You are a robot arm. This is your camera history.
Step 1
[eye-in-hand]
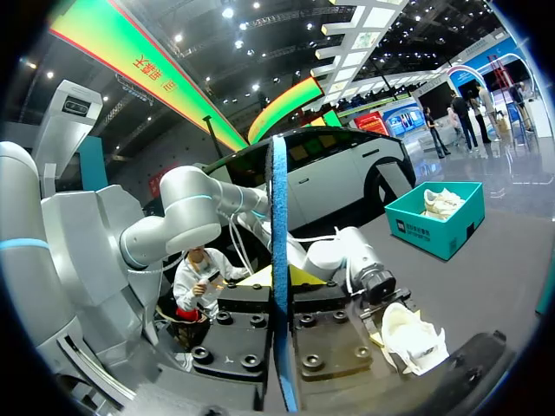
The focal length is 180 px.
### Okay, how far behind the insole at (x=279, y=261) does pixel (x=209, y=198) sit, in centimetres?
32 cm.

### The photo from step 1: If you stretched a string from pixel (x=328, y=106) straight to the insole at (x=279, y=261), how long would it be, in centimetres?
754 cm.

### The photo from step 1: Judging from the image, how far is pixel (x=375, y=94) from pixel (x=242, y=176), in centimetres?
715 cm.

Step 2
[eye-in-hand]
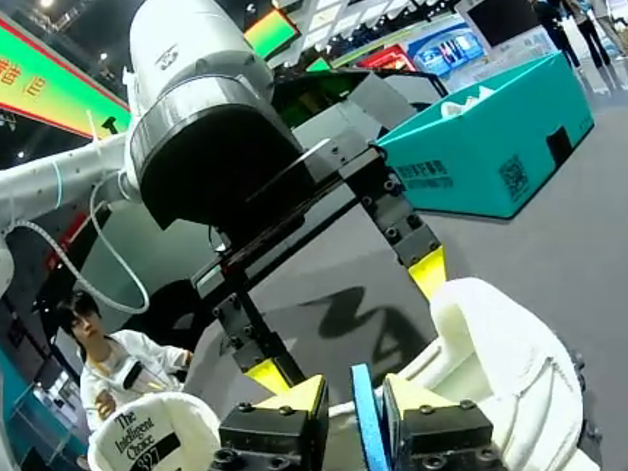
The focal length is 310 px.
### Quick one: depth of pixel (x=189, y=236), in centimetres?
241 cm.

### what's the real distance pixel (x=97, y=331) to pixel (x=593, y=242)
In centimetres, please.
151 cm.

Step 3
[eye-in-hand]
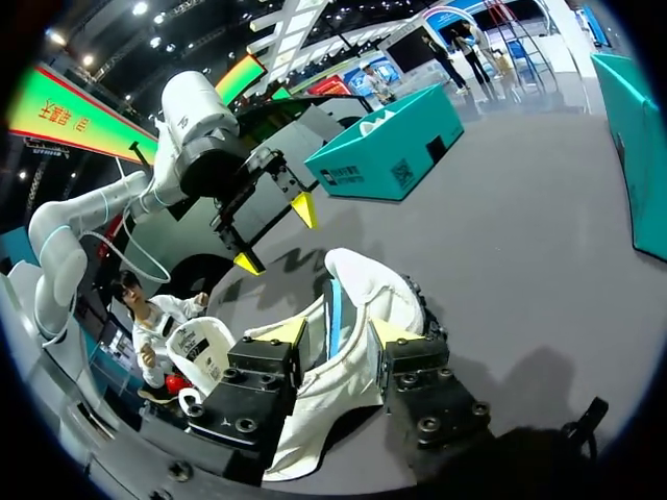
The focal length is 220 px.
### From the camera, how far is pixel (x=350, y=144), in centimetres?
38 cm.

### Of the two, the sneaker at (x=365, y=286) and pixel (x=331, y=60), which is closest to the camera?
The sneaker at (x=365, y=286).

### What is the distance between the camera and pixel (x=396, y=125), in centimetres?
36 cm.

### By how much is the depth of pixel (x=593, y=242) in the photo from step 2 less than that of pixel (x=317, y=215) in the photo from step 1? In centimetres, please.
252 cm.

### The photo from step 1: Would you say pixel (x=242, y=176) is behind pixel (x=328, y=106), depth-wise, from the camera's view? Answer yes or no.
No.

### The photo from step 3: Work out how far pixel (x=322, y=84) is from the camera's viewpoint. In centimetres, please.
565 cm.

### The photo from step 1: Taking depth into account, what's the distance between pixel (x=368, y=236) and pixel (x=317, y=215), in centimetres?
187 cm.

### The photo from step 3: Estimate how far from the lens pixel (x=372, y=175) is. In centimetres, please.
41 cm.

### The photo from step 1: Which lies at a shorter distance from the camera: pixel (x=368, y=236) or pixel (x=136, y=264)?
Pixel (x=136, y=264).

